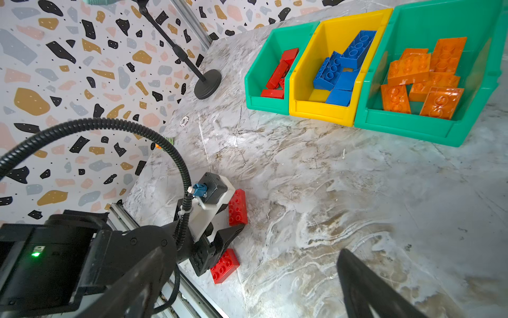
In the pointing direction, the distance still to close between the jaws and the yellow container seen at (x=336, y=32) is 35.3 cm.
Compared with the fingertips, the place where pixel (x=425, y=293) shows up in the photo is lower.
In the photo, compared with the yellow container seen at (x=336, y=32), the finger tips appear lower.
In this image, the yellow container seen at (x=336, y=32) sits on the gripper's right.
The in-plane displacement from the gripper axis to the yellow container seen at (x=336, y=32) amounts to 16.6 cm right and 13.8 cm up.
